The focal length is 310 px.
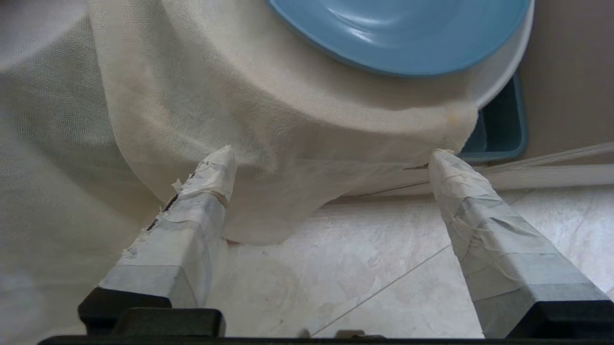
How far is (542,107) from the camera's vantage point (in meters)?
0.232

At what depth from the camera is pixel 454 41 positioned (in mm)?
188

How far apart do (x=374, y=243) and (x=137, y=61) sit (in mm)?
609

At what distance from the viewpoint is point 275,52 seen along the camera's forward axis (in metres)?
0.171

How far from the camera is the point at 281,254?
0.636 m

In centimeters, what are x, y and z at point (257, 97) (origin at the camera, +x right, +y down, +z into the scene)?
(-2.8, -4.3, 17.0)

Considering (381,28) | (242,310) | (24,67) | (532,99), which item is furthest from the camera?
(242,310)

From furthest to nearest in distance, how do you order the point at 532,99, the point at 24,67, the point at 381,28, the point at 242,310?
the point at 242,310 → the point at 532,99 → the point at 381,28 → the point at 24,67

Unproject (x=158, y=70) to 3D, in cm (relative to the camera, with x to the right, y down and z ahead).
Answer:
(-8.1, -5.7, 16.7)

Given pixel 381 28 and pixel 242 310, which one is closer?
pixel 381 28

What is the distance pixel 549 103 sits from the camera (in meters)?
0.228

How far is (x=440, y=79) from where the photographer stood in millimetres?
193

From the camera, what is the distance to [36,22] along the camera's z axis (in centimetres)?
14.3

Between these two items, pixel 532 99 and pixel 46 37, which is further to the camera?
pixel 532 99

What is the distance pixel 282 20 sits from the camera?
0.161 meters

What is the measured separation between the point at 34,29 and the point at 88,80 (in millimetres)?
28

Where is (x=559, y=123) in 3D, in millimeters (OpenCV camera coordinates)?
(181, -38, 222)

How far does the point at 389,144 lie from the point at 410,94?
32 mm

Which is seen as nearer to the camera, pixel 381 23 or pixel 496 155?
pixel 381 23

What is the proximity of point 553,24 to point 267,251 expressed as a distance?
1.802 feet

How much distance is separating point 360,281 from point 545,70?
53.8cm

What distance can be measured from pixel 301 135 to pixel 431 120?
0.079 metres

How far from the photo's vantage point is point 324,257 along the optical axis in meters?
0.655
